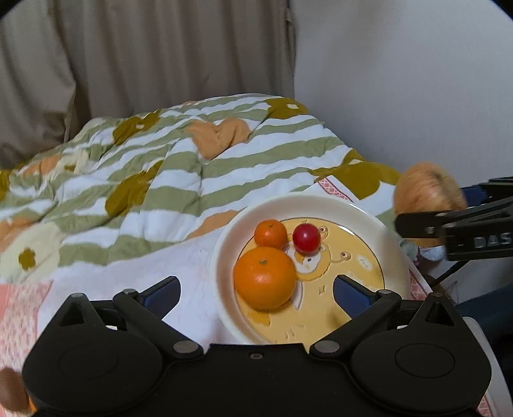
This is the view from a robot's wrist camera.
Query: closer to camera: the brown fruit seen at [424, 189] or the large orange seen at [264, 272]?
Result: Pretty sure it's the brown fruit.
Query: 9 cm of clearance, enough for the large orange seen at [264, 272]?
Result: yes
